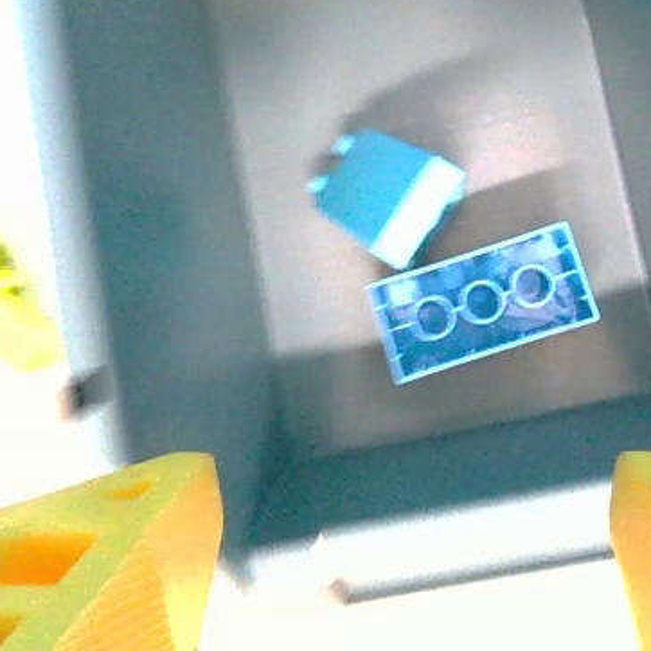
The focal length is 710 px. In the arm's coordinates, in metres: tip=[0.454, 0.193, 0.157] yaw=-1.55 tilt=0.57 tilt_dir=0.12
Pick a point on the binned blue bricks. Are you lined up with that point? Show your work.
Binned blue bricks: pixel (482, 301)
Spot straight below the gripper: (441, 375)
Gap right in the picture: about 0.015 m
Gap up in the picture: about 0.025 m
Picture right, in the arm's axes = (cos(yaw), sin(yaw)) = (cos(-1.55), sin(-1.55)) = (0.021, -1.000)
Picture up, in the arm's axes = (-sin(yaw), cos(yaw)) = (1.000, 0.021)
Move = gap right * picture right + gap up * picture up = 0.015 * (0.021, -1.000) + 0.025 * (1.000, 0.021) = (0.025, -0.014) m
New position = tip + move = (0.454, 0.193) + (0.025, -0.014) = (0.479, 0.179) m
Length of the move = sqrt(0.025^2 + (-0.014)^2) = 0.029 m
Lined up (within 0.02 m)? 0.029 >= 0.02, so no
